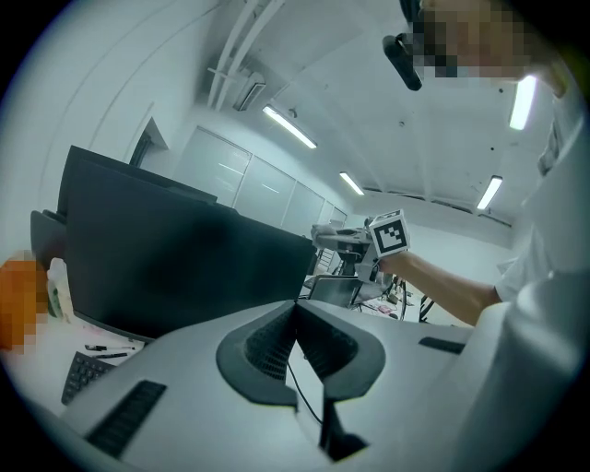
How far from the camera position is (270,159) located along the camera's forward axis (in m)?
2.790

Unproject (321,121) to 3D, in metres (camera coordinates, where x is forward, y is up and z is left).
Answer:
(2.511, 2.466, -0.600)

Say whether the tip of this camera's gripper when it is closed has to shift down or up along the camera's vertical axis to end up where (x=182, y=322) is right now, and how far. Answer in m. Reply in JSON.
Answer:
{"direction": "down", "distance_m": 0.122}

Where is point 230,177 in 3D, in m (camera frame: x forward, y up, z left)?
(2.409, 1.088, 1.205)

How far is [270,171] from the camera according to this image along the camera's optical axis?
2.851 meters

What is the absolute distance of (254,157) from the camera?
2575 millimetres

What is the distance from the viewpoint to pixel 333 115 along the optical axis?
7.022 feet

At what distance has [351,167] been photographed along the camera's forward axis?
3.819m

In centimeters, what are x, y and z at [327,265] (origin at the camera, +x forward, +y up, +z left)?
(439.1, -101.5, -110.4)

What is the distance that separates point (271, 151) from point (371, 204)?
373.5 centimetres

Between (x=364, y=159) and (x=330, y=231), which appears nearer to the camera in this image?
(x=330, y=231)

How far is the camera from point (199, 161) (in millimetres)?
2017

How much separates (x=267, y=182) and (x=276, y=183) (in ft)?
0.672

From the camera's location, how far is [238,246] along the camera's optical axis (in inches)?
9.77

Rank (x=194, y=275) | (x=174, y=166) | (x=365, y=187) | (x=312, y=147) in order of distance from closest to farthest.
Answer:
(x=194, y=275) < (x=174, y=166) < (x=312, y=147) < (x=365, y=187)

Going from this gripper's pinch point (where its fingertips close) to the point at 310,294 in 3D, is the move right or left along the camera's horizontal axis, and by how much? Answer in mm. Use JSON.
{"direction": "right", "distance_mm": 82}

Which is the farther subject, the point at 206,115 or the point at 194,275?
the point at 206,115

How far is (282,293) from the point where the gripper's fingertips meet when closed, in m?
0.226

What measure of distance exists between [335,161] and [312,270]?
3618 mm

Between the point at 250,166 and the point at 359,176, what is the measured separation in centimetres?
346.8

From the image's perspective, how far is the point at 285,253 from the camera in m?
0.302

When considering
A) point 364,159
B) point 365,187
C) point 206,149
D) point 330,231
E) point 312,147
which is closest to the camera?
point 330,231

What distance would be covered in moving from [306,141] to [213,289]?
281.3 centimetres

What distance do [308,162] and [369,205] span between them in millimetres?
2707

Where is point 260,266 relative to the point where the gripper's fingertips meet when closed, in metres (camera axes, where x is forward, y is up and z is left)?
(0.167, -0.012, 0.076)

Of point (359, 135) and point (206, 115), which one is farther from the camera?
point (359, 135)

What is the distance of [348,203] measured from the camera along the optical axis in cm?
478.3
